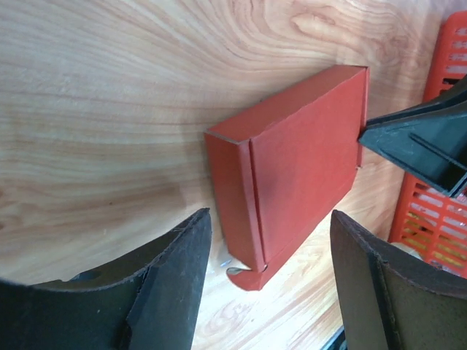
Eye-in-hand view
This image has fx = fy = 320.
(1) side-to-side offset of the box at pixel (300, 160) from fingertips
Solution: right 17 mm
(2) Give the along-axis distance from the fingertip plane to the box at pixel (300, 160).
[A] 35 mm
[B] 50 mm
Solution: A
